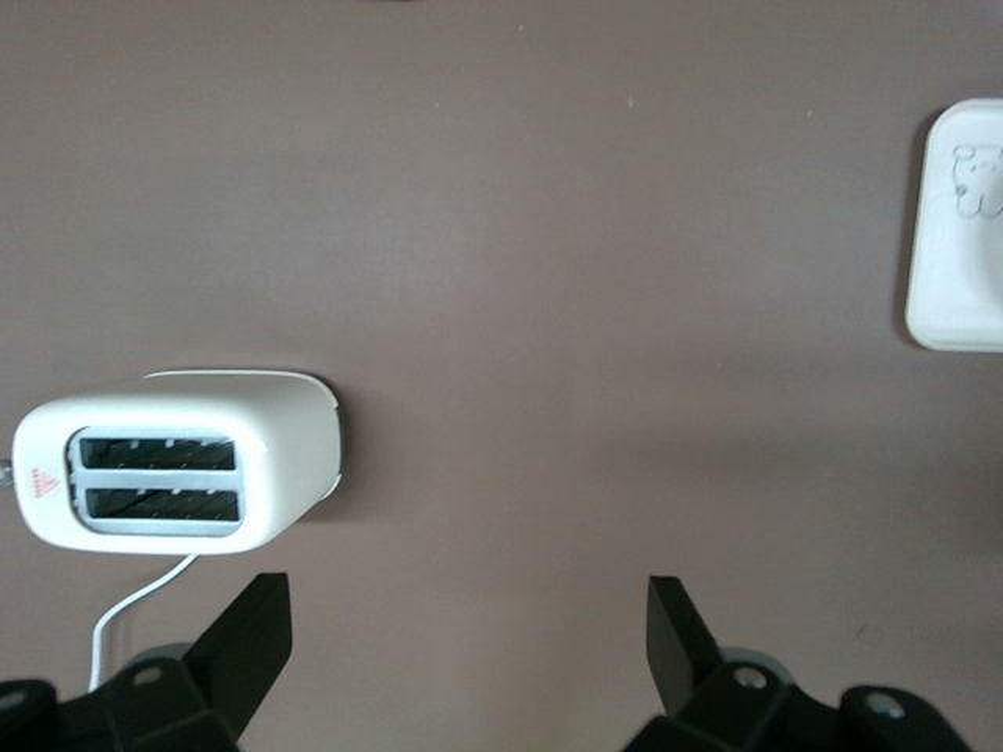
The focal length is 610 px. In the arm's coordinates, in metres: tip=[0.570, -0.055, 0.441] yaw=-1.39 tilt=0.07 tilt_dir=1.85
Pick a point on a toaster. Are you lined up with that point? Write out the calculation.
Toaster: at (173, 478)
Going straight down, the gripper lands at: (529, 403)
Error right in the image ≈ -0.276 m
Error up in the image ≈ -0.037 m
Image right, in the arm's axes = (cos(yaw), sin(yaw)) = (cos(-1.39), sin(-1.39)) = (0.180, -0.984)
Image up, in the arm's axes = (-sin(yaw), cos(yaw)) = (0.984, 0.180)
Move = error right × image right + error up × image up = -0.276 × (0.180, -0.984) + (-0.037) × (0.984, 0.180) = (-0.086, 0.265) m
Target = tip + move = (0.570, -0.055) + (-0.086, 0.265) = (0.484, 0.210) m
Distance to move = √((-0.086)² + 0.265²) = 0.279 m
Lined up (within 0.02 m)? 0.279 ≥ 0.02, so no
